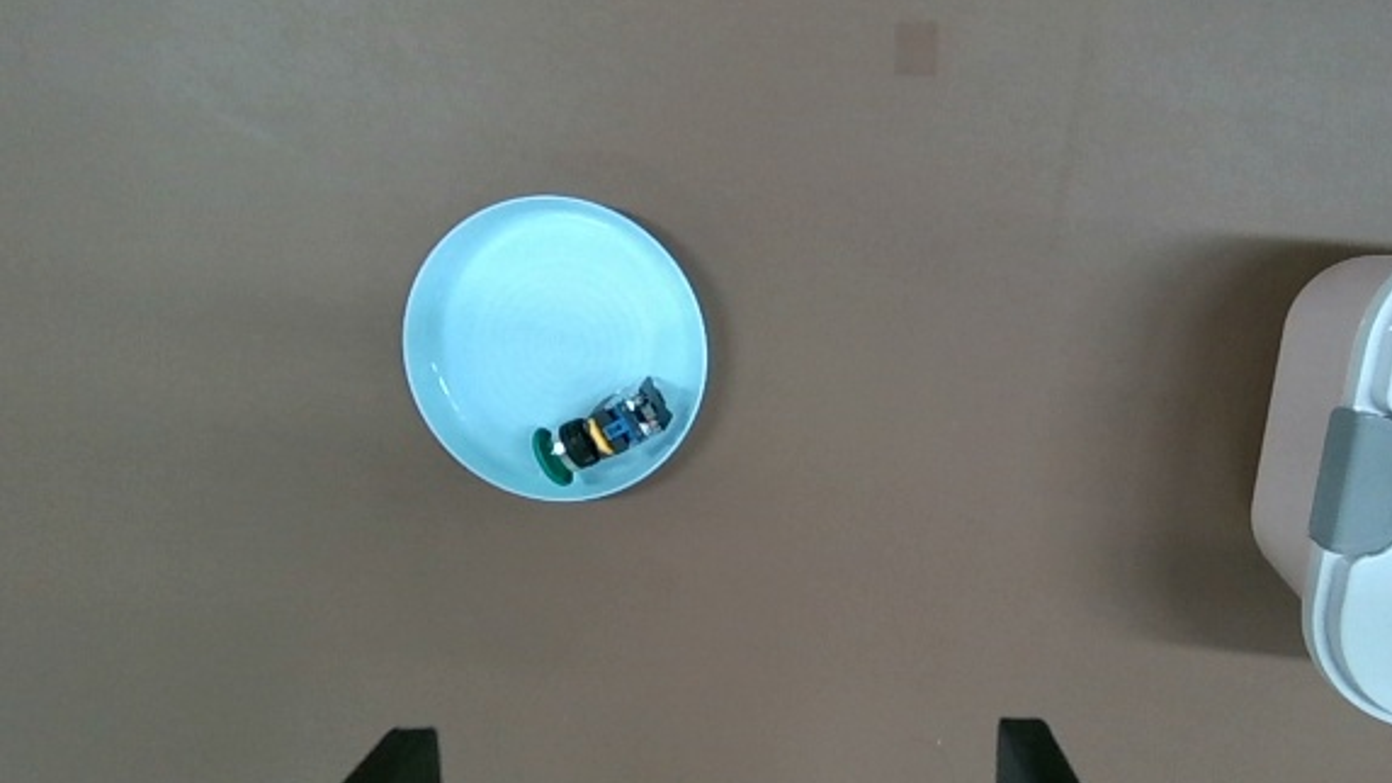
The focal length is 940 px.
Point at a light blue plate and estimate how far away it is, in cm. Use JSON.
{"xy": [547, 302], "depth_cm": 57.3}
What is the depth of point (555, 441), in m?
0.575
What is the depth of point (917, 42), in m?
0.534
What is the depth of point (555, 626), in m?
0.618
